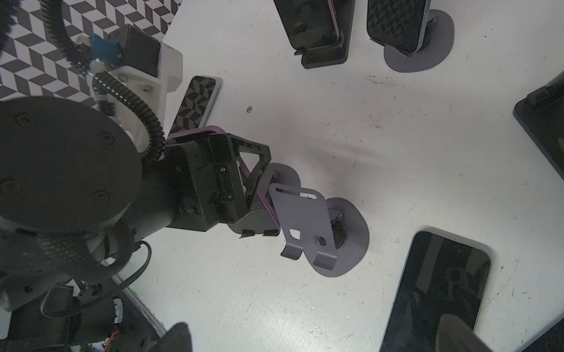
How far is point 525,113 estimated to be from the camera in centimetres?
26.4

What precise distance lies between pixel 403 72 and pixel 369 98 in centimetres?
4.9

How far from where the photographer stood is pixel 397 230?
30.3cm

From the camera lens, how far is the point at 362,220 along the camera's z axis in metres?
0.32

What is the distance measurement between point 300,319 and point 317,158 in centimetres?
18.3

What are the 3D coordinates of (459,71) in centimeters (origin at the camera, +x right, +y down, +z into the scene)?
(20.3, -11.2, 31.5)

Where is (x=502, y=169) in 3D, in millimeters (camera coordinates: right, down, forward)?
(217, -6, 269)

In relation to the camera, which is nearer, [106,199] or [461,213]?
[106,199]

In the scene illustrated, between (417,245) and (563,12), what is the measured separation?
275mm

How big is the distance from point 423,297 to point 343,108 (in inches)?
8.92

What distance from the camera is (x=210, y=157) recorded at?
0.730ft

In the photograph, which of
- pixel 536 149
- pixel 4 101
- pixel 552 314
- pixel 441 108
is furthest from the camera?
pixel 441 108

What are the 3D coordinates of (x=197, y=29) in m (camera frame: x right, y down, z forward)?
(-0.167, -0.280, 0.598)

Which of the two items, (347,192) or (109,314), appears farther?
(109,314)

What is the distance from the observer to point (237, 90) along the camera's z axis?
0.49 metres

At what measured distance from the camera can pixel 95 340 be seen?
43.9 centimetres

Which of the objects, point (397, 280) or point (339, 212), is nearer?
point (397, 280)

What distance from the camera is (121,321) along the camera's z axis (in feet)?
1.48

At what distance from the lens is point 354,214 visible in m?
0.33

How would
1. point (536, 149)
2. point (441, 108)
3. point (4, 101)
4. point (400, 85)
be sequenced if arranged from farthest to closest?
1. point (400, 85)
2. point (441, 108)
3. point (536, 149)
4. point (4, 101)

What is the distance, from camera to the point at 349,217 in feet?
1.09

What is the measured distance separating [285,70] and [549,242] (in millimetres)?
370

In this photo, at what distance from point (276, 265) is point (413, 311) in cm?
16.2
